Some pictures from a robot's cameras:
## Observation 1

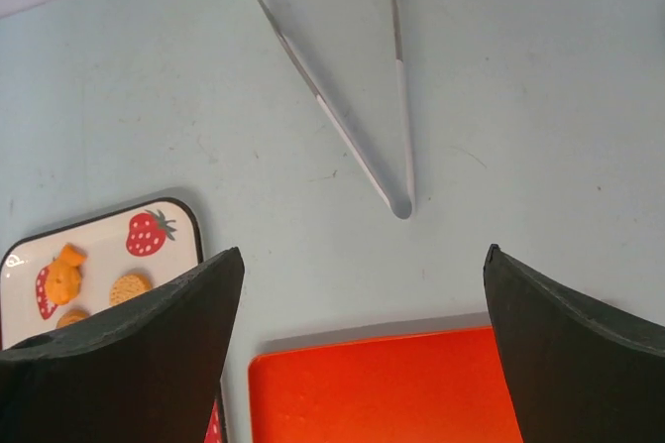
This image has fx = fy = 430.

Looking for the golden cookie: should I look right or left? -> left
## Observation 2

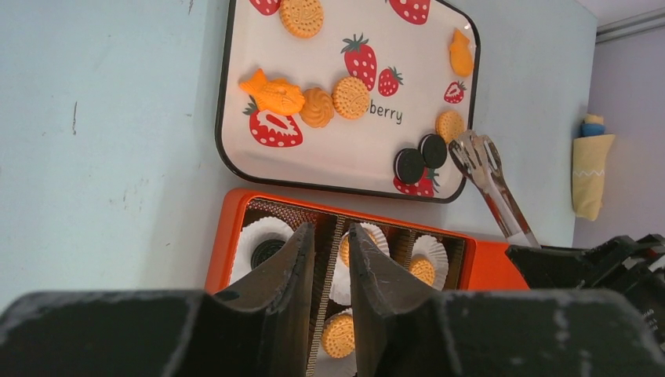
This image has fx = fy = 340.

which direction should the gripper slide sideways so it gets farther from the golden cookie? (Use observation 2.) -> left
